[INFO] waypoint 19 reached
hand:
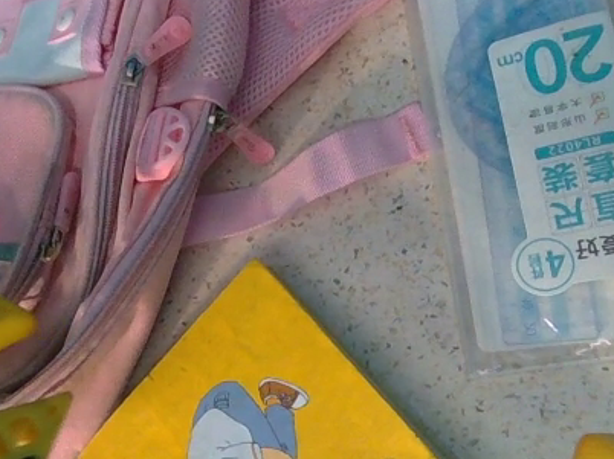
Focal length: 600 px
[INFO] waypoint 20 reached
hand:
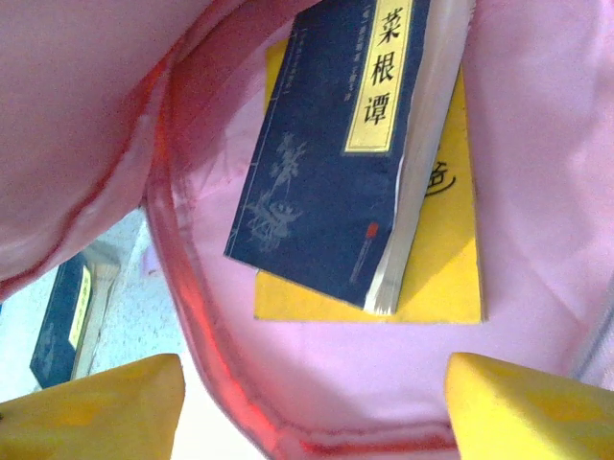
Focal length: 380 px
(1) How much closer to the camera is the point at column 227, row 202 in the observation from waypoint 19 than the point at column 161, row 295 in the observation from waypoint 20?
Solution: 7 cm
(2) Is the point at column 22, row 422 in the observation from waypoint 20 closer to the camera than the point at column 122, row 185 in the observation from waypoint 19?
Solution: Yes
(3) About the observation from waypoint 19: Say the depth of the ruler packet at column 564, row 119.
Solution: Approx. 25 cm
